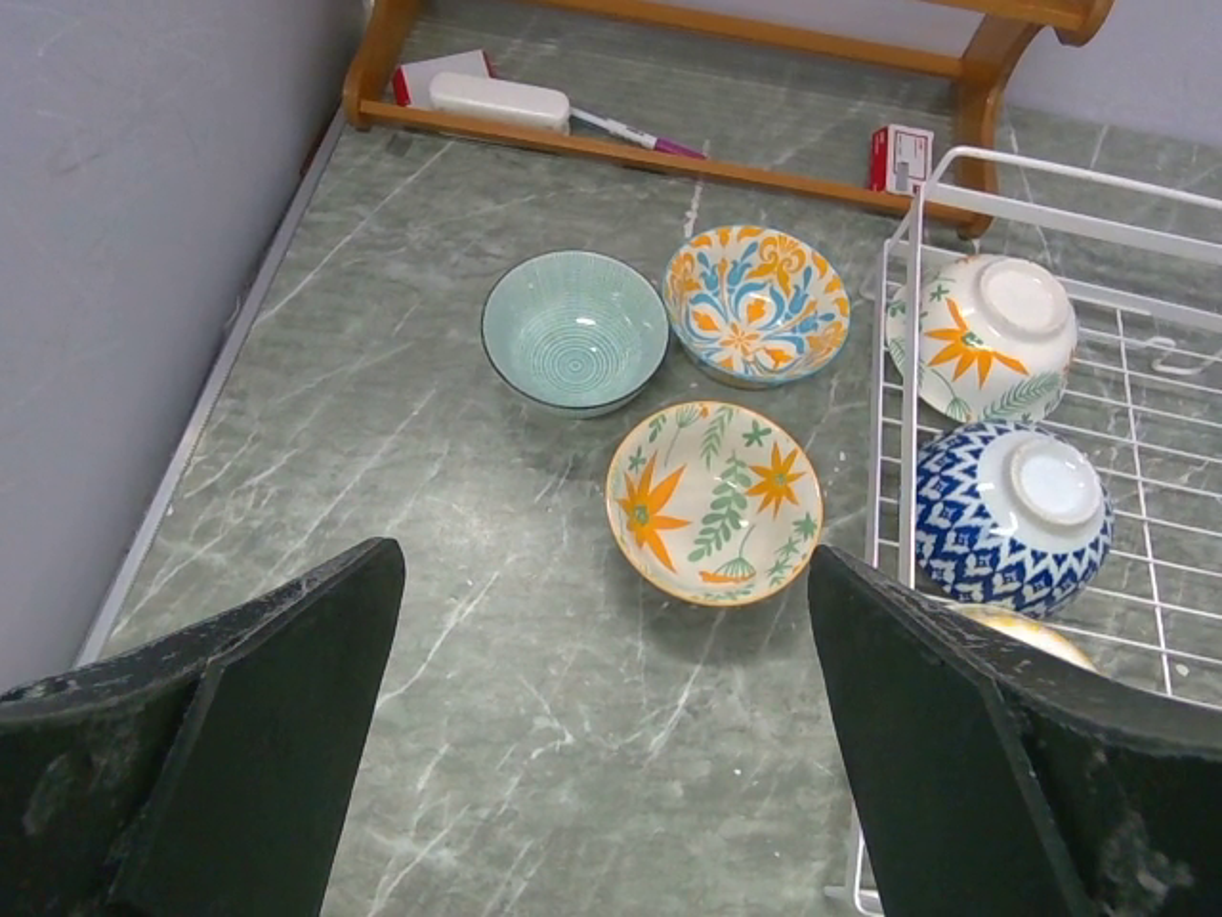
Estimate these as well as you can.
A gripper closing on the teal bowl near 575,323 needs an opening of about 4 in.
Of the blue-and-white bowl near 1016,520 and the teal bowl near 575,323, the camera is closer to the blue-and-white bowl.
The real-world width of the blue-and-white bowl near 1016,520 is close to 4 in.
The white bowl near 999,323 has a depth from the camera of 17 in.
